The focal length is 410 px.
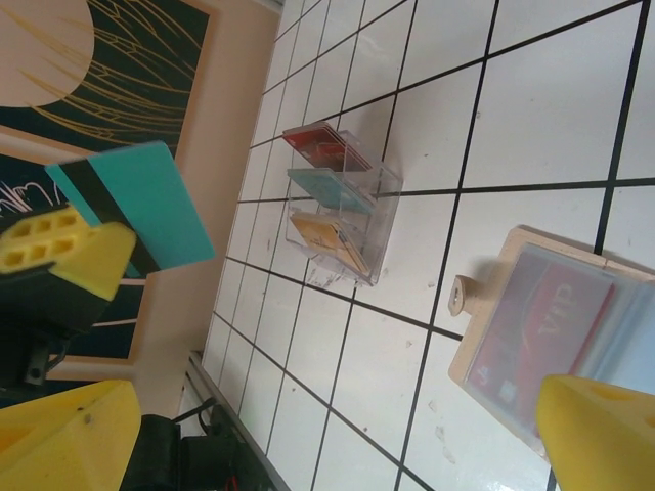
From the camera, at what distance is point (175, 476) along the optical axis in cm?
44.2

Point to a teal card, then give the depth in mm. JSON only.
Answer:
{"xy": [144, 205], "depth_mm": 209}

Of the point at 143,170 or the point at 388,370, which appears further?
the point at 388,370

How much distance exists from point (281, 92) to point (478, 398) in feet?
1.814

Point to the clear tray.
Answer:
(381, 230)

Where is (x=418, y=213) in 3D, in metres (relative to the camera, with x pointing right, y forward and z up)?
(0.072, 0.321, 0.029)

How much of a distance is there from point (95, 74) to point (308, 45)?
36.5cm

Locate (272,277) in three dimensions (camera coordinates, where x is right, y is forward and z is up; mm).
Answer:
(-71, 530, -36)

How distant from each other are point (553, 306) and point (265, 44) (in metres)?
0.724

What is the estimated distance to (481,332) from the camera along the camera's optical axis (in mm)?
244

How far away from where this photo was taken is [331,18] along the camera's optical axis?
21.14 inches

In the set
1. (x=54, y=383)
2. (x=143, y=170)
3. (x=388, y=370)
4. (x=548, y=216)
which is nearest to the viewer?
(x=143, y=170)

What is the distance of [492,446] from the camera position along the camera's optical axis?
0.750 feet

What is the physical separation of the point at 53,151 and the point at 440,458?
2.302ft

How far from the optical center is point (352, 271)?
344mm

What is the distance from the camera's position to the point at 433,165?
31.6 cm

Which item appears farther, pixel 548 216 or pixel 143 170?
pixel 548 216

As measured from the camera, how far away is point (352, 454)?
0.329 metres

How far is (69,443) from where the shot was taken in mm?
71
